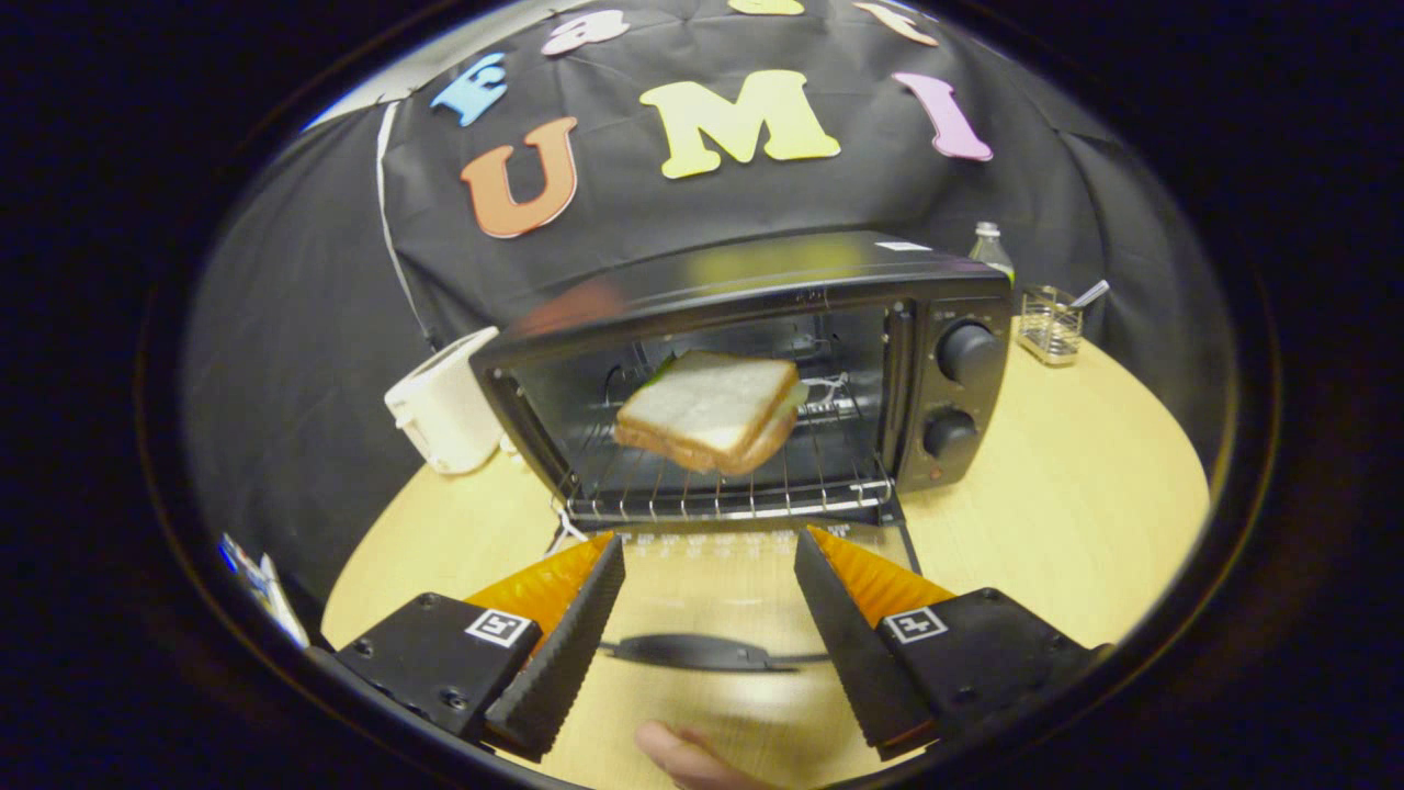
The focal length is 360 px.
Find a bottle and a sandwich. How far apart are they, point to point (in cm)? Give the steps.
Bottle: at (987, 250), depth ≈ 27.0 cm
Sandwich: at (709, 415), depth ≈ 21.7 cm
Difference in the image plane ≈ 37.0 cm
Depth difference = 27.0 - 21.7 = 5.3 cm
Straight-line distance = √(difference in the image plane² + depth difference²) = √(37.0² + 5.3²) = 37.4 cm
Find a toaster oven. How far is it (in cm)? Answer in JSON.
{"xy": [850, 303], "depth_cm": 14.7}
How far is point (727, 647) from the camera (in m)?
0.175
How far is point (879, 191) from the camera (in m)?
0.480
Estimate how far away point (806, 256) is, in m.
0.211
